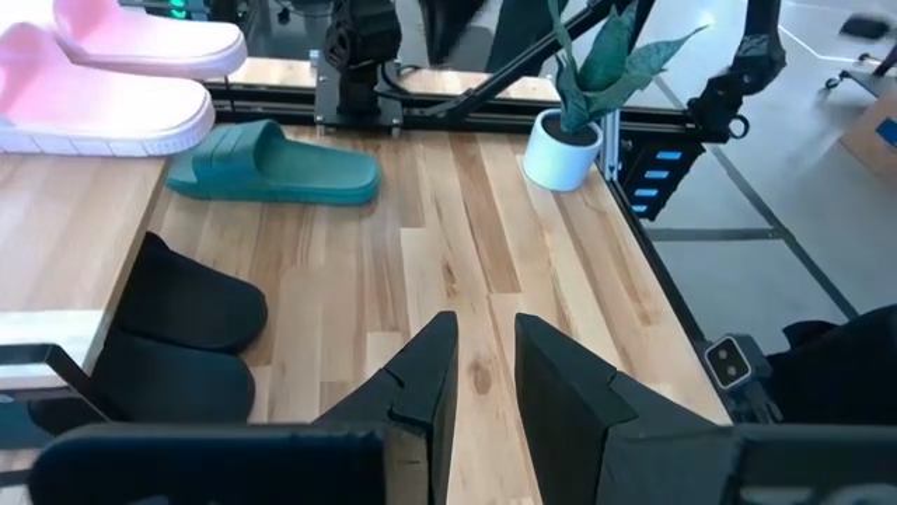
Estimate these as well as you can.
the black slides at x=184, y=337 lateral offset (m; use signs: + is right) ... -0.248
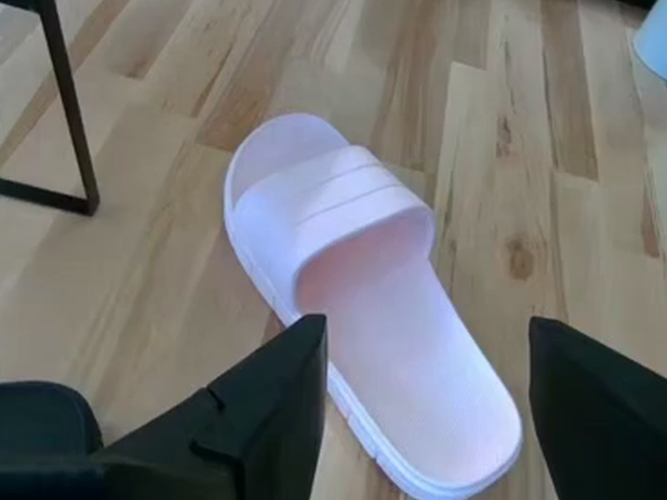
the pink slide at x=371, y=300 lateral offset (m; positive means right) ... -0.018
